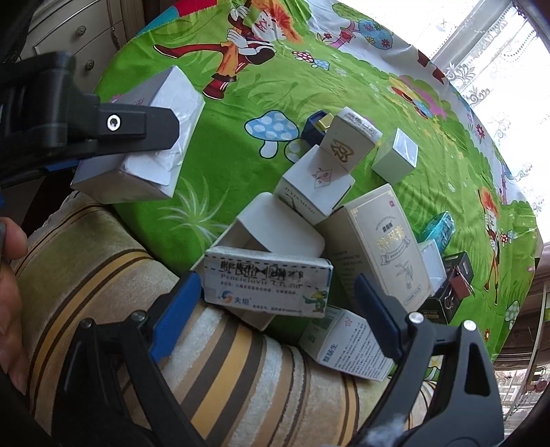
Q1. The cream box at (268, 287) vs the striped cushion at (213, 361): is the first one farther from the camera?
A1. Yes.

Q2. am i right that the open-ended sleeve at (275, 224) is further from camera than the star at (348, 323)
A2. Yes.

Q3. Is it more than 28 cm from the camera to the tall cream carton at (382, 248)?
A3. No.

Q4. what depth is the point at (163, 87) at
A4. Its depth is about 7.7 cm.

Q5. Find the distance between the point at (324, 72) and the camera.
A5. 25.8 cm.

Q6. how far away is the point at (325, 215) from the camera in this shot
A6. Depth: 13.2 cm.

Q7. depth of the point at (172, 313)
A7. Approximately 7.3 cm.

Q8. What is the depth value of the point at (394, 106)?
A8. 27.9 cm, roughly.

